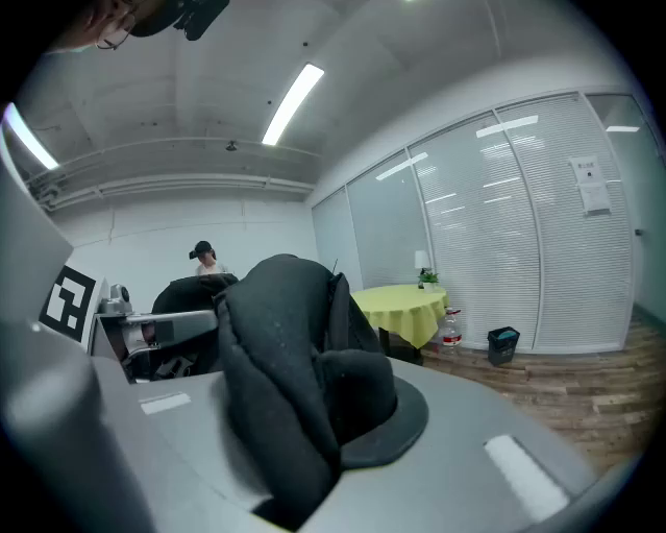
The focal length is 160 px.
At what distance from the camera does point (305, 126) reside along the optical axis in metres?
2.237

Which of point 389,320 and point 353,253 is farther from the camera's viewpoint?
point 353,253

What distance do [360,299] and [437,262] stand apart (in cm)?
98.3

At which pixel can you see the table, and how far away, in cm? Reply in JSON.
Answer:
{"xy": [400, 307], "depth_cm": 106.6}

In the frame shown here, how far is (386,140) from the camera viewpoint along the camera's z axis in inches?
69.91

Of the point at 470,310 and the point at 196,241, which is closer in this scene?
the point at 470,310

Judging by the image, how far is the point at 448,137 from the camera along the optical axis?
1206 mm

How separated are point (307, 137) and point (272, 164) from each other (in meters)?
0.911

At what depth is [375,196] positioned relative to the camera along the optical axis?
2.094 meters

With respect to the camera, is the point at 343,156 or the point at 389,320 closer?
the point at 389,320

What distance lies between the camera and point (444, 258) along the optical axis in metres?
1.519

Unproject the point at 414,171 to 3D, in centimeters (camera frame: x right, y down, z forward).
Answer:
(98.0, -114.5, 160.7)

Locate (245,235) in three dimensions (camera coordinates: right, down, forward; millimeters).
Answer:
(-1658, -593, 2729)

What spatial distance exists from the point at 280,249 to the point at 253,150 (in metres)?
1.934

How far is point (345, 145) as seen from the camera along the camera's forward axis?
7.636 ft

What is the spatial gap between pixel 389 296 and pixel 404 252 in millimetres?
729

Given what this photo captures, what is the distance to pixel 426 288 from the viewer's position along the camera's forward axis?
4.191 ft

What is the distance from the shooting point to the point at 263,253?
2.880 meters
